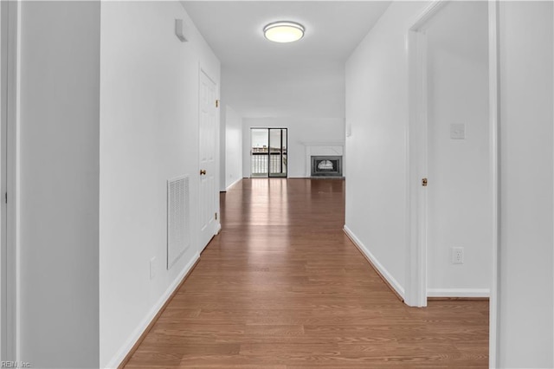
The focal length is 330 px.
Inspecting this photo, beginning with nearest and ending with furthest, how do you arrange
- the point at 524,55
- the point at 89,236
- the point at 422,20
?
1. the point at 524,55
2. the point at 89,236
3. the point at 422,20

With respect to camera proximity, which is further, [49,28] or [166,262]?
[166,262]

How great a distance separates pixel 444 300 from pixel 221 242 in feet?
8.14

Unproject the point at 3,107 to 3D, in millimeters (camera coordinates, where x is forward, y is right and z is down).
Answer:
(1346, -1110, -310)

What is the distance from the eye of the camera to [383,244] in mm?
2988

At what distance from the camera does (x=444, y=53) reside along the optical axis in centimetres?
241

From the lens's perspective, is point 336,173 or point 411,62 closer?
point 411,62

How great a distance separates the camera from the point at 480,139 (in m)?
2.42

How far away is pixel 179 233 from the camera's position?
273cm

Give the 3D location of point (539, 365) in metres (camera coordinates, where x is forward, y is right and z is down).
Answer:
(1.18, 0.93, 0.64)

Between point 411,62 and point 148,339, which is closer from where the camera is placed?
point 148,339

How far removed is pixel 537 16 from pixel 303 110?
28.3 ft

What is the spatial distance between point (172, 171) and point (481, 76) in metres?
2.38

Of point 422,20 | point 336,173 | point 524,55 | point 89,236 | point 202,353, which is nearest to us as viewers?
point 524,55

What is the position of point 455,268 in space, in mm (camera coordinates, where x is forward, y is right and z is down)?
(2492, 1341, 627)

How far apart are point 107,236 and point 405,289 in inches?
79.2

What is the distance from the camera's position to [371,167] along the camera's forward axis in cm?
336

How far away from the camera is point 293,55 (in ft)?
13.6

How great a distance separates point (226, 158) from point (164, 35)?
716 cm

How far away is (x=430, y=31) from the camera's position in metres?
2.42

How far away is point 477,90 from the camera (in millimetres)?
2406

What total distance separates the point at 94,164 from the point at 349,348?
62.9 inches

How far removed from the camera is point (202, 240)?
3.62m
